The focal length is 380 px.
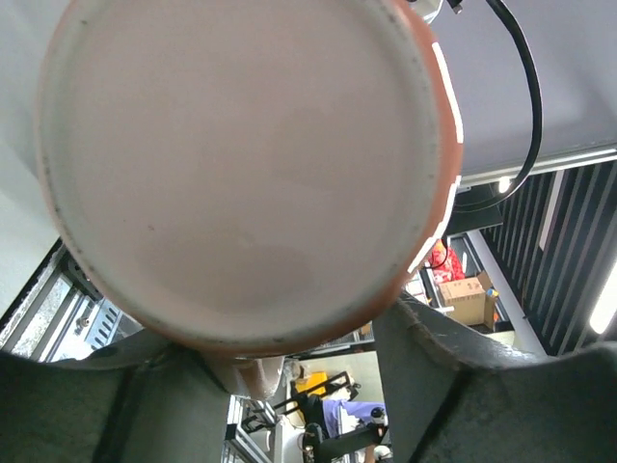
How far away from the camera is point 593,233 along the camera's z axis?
97.50 inches

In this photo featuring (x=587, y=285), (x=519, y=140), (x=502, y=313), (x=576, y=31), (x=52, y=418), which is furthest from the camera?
(x=502, y=313)

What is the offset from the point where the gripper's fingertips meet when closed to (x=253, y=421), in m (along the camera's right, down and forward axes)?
(-0.145, 0.459, 0.795)

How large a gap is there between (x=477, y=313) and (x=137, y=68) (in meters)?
4.262

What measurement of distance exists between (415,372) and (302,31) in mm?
74

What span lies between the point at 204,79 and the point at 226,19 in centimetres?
1.0

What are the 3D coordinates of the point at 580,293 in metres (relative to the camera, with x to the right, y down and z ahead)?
(2.041, 0.465, 2.810)

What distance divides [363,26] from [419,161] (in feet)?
0.075

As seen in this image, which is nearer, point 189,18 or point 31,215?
point 189,18

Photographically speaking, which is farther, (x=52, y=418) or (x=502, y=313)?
(x=502, y=313)

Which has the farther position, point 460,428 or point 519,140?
point 519,140

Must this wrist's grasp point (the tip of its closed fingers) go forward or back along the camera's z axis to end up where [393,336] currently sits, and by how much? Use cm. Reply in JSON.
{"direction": "back", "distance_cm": 4.2}

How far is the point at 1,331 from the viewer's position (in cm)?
33.8

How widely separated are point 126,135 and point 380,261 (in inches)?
1.92

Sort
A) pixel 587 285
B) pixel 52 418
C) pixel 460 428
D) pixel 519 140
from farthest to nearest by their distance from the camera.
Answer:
pixel 587 285 → pixel 519 140 → pixel 460 428 → pixel 52 418

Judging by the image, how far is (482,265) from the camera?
4022 millimetres

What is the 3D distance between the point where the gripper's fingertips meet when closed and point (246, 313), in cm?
8.3

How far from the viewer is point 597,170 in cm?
228.8

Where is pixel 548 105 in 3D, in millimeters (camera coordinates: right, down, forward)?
(440, -235, 690)

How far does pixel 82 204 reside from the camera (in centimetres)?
6.7

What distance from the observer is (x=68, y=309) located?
416 millimetres

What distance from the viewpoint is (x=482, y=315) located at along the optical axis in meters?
3.862

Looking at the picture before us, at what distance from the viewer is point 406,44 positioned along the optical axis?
0.187ft

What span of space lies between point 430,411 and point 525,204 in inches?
144.40

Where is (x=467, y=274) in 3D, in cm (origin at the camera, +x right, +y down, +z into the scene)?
(169.5, 45.9, 407.0)

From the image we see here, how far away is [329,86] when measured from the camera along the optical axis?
0.197 ft

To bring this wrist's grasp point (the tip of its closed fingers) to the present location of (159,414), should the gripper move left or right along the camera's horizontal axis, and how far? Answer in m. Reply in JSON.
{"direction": "left", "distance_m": 0.025}
